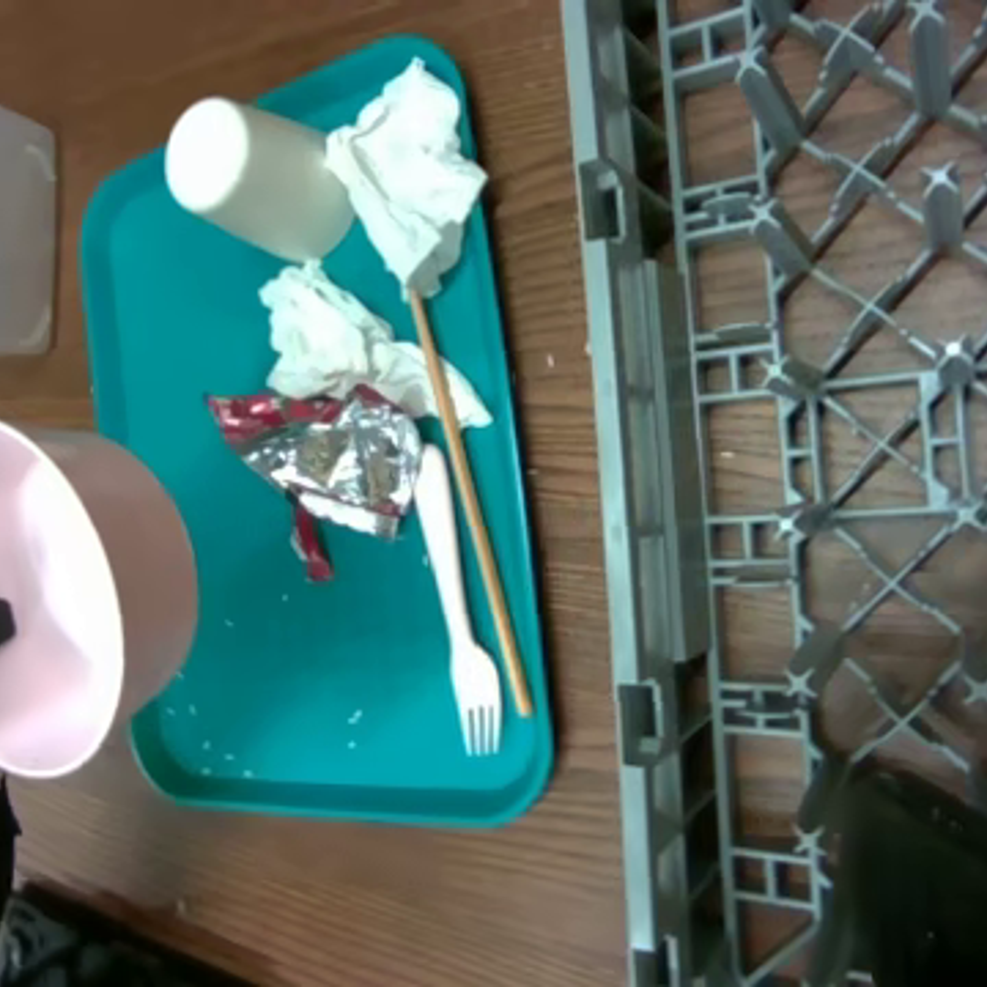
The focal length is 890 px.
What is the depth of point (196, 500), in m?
0.564
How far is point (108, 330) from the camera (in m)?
0.602
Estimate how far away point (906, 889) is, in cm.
8.3
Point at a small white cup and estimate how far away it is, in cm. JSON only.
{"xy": [248, 176], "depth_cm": 43.6}
